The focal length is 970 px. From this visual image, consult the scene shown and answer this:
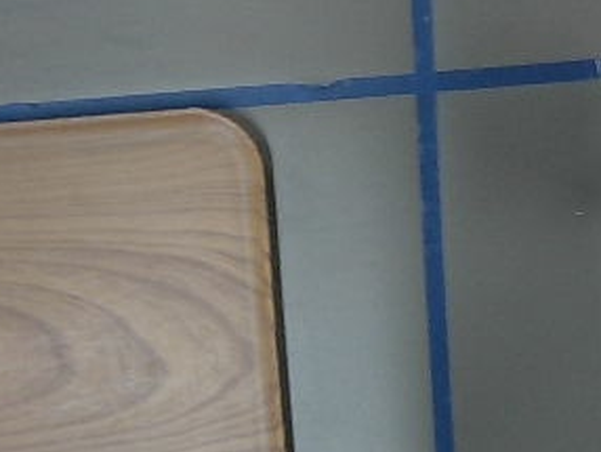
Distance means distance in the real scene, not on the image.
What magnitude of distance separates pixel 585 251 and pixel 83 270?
25.4cm

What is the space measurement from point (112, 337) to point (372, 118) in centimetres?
17.2

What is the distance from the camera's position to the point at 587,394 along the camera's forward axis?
19.45 inches

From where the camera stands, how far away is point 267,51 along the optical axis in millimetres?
487

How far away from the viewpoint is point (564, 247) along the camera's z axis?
0.49 m

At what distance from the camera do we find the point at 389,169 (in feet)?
1.60

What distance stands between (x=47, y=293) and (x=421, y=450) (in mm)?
208

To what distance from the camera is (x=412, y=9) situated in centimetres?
48.1

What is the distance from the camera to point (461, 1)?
1.571ft

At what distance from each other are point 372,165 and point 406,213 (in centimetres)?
3.0

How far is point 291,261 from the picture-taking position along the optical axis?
496 mm

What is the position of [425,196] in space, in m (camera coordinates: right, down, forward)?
(0.063, -0.015, 0.489)

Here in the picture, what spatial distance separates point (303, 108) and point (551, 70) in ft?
0.41

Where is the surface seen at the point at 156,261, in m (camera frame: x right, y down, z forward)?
(-0.072, 0.018, 0.498)

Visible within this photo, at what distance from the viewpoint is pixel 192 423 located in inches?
19.87

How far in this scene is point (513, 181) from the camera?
48.6cm

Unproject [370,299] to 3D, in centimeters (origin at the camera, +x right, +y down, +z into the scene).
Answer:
(3.6, 3.8, 49.5)

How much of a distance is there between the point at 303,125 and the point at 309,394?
13.8 centimetres
